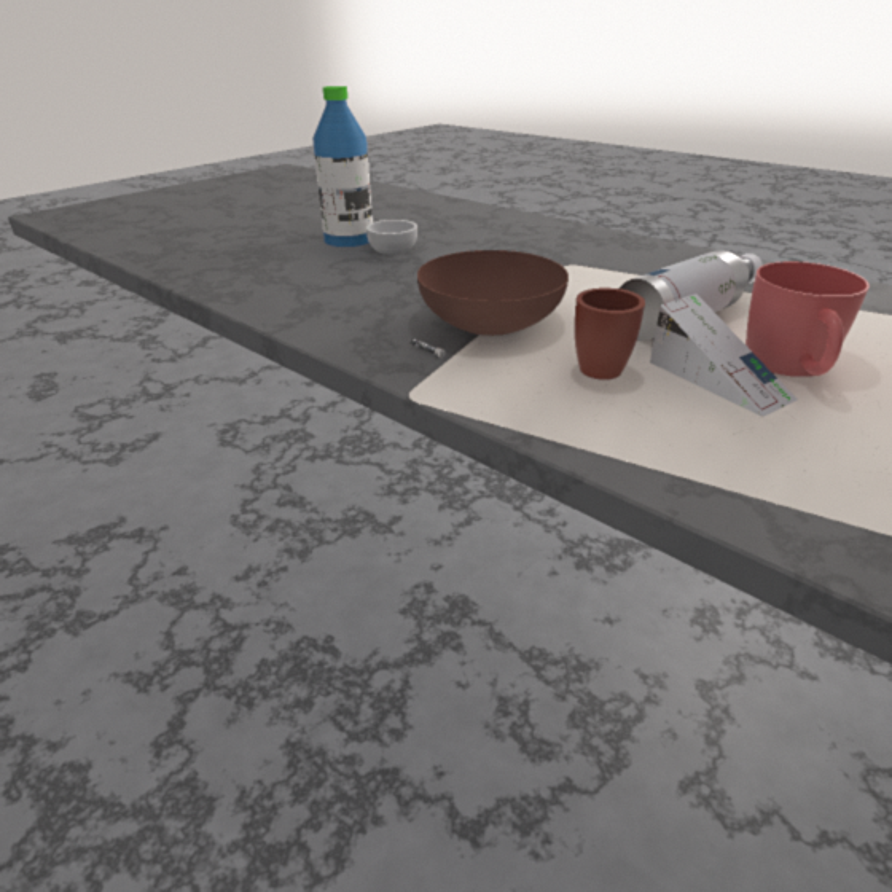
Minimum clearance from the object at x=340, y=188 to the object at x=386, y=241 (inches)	0.4 inches
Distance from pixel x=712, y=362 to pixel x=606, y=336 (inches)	3.5 inches
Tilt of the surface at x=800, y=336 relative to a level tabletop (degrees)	84°
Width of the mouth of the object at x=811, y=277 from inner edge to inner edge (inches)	3.2 inches
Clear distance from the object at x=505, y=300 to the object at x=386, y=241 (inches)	6.5 inches
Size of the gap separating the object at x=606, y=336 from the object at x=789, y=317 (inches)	3.9 inches
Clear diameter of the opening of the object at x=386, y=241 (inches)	2.3 inches
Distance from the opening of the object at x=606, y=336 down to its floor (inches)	2.3 inches
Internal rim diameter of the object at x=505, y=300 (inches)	5.6 inches
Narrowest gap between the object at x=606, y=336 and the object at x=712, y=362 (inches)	0.8 inches
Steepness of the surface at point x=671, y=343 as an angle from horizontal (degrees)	90°
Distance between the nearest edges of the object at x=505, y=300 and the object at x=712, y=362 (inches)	3.6 inches
